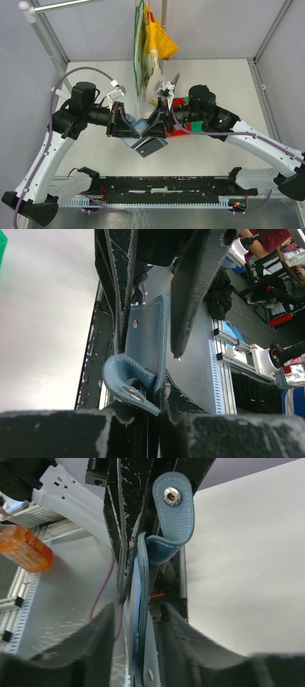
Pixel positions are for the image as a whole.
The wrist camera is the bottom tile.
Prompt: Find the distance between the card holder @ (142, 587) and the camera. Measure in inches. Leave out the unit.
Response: 4.8

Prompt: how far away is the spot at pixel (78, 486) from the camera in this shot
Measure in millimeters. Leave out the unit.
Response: 404

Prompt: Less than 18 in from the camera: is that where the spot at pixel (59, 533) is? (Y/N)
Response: N.

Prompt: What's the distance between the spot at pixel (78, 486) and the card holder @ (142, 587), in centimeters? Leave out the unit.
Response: 33.8

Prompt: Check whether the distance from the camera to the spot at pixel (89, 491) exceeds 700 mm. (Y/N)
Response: N.

